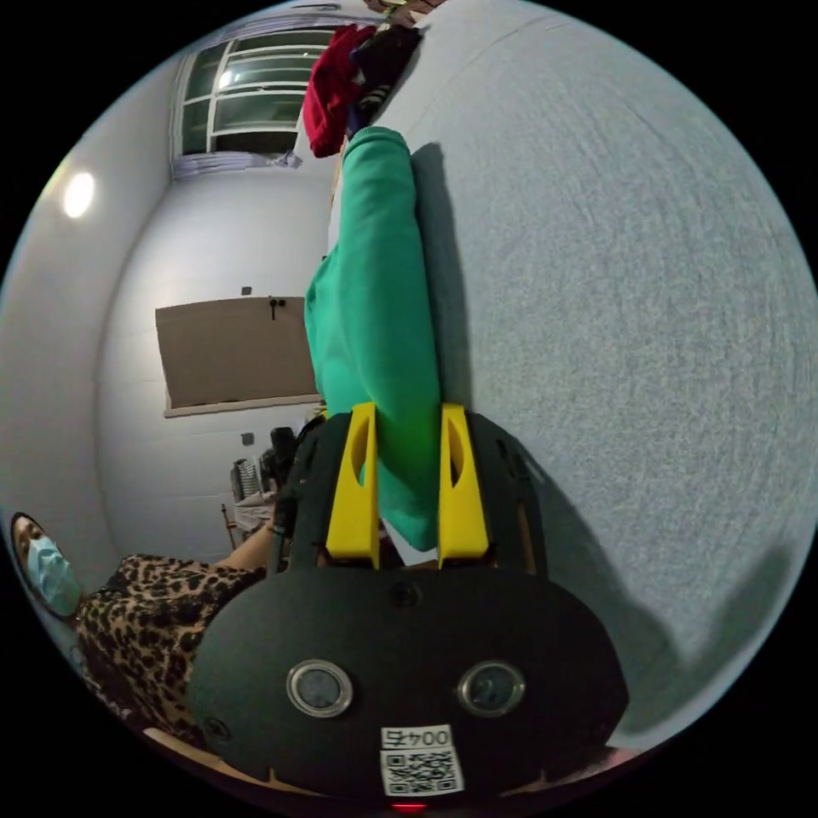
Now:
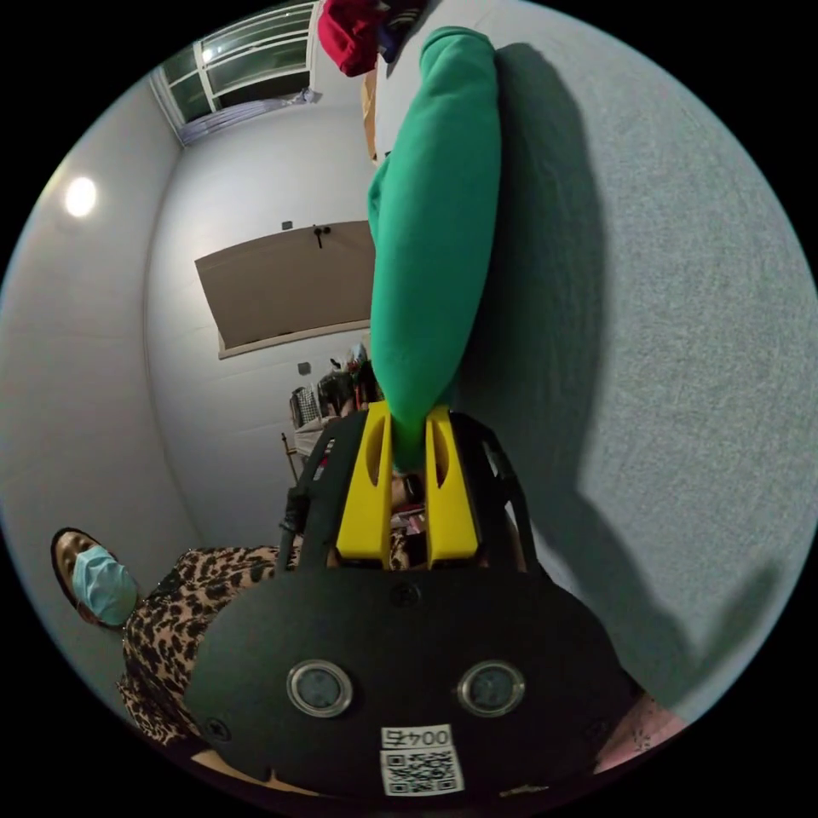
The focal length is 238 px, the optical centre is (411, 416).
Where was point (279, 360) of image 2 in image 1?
[223, 428]
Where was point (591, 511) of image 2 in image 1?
hidden
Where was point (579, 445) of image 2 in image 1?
hidden
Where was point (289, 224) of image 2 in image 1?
[248, 290]
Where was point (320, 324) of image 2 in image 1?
[267, 395]
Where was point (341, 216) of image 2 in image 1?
[297, 290]
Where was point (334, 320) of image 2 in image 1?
[280, 393]
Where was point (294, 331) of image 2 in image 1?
[240, 400]
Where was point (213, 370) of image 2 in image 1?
[158, 427]
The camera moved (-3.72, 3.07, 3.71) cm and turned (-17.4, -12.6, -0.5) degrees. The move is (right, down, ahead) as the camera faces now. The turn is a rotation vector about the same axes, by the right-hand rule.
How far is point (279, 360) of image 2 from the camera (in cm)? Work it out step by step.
Same point in image 1: (223, 428)
Lens distortion: too large to triangulate
Estimated depth ≈ 193.1 cm
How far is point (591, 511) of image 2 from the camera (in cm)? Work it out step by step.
Same point in image 1: hidden, so can't triangulate
Estimated depth ≈ 13.5 cm
